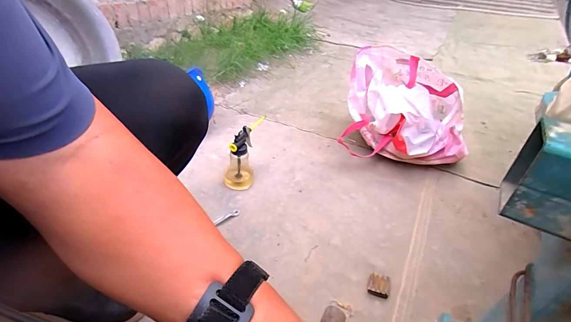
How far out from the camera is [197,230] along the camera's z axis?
22.0 centimetres

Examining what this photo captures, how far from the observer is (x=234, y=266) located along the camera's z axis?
217 millimetres

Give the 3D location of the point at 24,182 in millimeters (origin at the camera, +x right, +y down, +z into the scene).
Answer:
(-171, 14, 192)

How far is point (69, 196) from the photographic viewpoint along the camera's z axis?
0.196 m

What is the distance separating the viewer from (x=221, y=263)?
0.214 meters

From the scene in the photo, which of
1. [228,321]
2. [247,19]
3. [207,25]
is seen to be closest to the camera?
[228,321]

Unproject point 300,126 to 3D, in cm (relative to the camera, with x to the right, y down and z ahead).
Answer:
(5.2, -12.3, 104.1)

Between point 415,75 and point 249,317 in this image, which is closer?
point 249,317

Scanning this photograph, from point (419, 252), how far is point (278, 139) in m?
0.536

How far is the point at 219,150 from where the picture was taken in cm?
92.5

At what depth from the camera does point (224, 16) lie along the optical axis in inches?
74.01

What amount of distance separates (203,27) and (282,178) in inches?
52.13

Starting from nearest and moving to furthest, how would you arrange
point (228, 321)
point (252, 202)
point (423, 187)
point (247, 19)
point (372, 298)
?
point (228, 321)
point (372, 298)
point (252, 202)
point (423, 187)
point (247, 19)

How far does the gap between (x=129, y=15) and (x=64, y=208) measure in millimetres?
1458

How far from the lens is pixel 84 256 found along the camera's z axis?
20.3 centimetres

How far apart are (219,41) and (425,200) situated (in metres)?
1.478

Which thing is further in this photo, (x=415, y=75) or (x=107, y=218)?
(x=415, y=75)

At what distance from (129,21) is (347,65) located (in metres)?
1.061

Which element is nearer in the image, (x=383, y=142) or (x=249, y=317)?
(x=249, y=317)

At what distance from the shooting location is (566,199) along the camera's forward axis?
116 mm

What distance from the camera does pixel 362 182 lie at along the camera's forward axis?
822 millimetres

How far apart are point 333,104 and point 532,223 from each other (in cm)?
111.0

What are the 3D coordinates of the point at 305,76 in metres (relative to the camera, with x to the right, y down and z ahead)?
(0.098, -0.419, 1.453)
